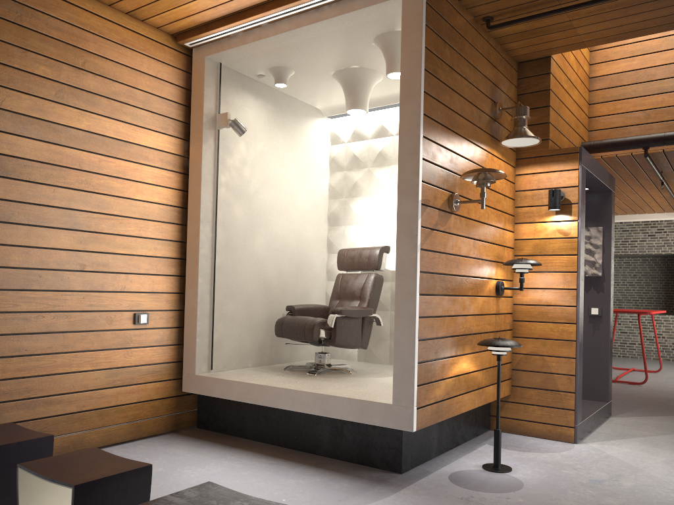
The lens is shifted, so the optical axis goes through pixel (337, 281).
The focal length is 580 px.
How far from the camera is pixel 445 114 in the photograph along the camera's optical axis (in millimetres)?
3702

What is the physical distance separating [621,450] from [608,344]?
1452mm

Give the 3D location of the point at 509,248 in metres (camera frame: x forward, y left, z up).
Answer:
(4.71, -1.39, 0.26)

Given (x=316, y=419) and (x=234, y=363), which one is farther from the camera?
(x=234, y=363)

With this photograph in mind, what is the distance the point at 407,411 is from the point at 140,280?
217cm

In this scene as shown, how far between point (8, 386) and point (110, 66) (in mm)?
2221

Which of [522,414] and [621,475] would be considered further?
[522,414]

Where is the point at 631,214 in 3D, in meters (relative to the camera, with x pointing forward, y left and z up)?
(9.49, -4.79, 1.09)

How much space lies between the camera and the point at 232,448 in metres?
4.12

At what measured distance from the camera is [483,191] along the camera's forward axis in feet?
12.0

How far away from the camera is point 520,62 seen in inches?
191

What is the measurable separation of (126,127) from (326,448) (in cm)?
265

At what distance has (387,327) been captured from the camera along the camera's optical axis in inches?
214

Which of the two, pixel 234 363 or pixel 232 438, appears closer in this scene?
pixel 232 438

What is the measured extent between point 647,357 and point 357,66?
9300 millimetres

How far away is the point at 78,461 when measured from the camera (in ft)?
7.99

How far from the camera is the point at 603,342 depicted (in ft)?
18.3

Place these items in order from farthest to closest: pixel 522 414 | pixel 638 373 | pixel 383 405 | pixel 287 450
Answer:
pixel 638 373, pixel 522 414, pixel 287 450, pixel 383 405

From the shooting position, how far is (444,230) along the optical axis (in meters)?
3.70

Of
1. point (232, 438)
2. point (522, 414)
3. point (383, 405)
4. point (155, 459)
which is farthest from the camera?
point (522, 414)

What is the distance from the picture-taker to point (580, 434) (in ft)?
15.0

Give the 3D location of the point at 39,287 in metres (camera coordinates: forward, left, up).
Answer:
(3.65, 1.86, -0.03)

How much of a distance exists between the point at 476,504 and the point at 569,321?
1.98 meters
